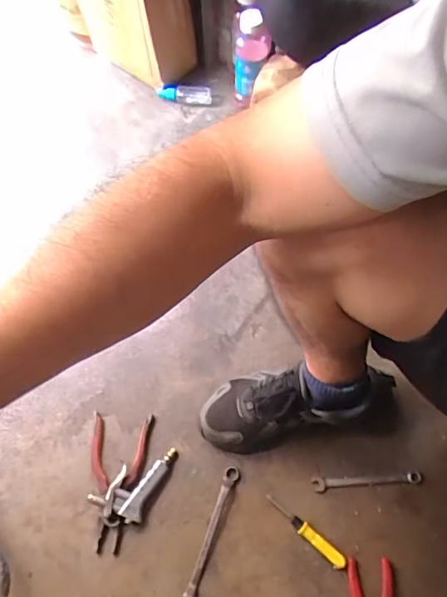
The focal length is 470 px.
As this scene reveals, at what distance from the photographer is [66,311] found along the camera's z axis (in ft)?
0.871

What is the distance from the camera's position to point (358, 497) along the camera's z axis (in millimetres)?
698

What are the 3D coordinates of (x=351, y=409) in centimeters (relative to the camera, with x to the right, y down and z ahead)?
(17.7, 15.4, 65.8)

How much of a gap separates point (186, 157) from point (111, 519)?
1.872ft

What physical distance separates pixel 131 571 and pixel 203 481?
15.2cm

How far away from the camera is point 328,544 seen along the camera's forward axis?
67.1 cm

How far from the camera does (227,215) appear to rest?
0.946ft

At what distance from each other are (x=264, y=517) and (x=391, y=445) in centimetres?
22.9

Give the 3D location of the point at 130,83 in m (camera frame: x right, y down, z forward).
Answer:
(-0.220, -0.506, 1.117)

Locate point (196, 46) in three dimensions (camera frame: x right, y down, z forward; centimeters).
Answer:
(-9.4, -87.4, 164.2)

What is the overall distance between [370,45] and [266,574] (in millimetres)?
656

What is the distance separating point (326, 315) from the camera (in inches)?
15.53

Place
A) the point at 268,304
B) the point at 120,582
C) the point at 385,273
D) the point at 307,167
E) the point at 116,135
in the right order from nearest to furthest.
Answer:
the point at 307,167 → the point at 385,273 → the point at 120,582 → the point at 268,304 → the point at 116,135

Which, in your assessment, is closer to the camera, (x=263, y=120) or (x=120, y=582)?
(x=263, y=120)

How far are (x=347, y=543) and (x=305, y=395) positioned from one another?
0.236 meters

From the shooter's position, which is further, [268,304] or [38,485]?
[268,304]

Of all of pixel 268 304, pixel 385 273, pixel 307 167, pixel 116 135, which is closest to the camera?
pixel 307 167

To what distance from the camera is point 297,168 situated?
10.21 inches

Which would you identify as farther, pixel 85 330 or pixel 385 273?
pixel 385 273

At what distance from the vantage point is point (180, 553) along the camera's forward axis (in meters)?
0.671

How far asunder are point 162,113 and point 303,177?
0.877 metres

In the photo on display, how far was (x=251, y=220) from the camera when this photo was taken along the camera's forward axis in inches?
11.50

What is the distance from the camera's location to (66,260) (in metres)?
0.261
